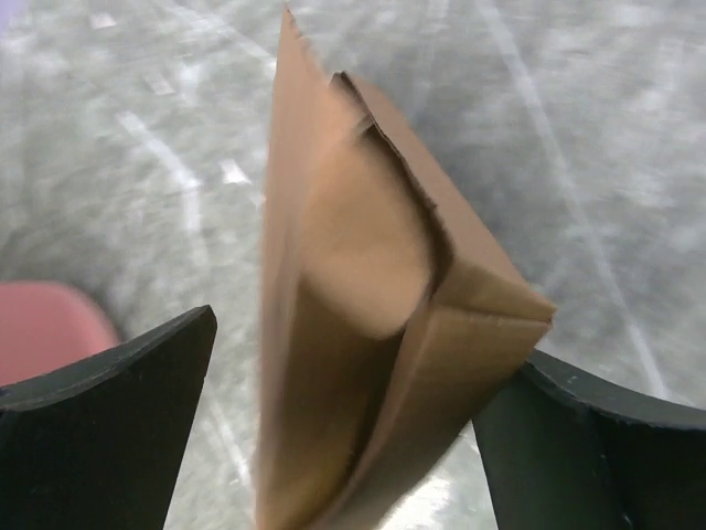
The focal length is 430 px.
Which is further into the scene, the point at (154, 180) or the point at (661, 338)?
The point at (154, 180), it's more distant.
Tell which is farther away: the point at (19, 403) or the point at (198, 296).
the point at (198, 296)
How far away does the point at (351, 411) sit from the point where this was shot?
Looks like 4 inches.
How far from the point at (154, 180) is the point at (621, 177)?
roughly 13 inches
Compute the depth of the point at (46, 305) in camera coordinates.
Somewhere near 14 inches.
distance from camera to the point at (621, 177)?
That's 10 inches.
